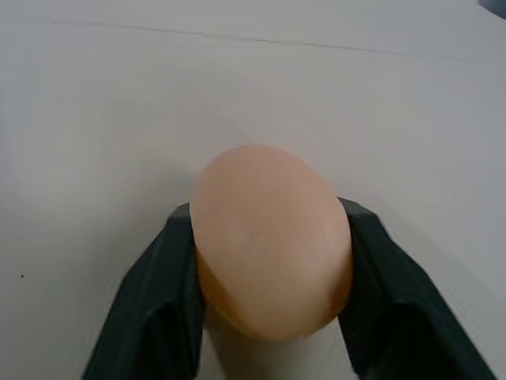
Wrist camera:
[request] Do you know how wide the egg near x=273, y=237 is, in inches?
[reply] 1.3
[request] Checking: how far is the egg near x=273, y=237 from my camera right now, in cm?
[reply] 6.3
